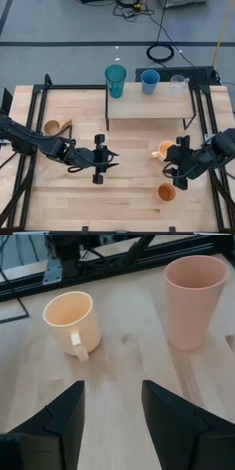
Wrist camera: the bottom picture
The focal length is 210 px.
Can you estimate how long the orange cup @ (194, 300) is? roughly 140 millimeters
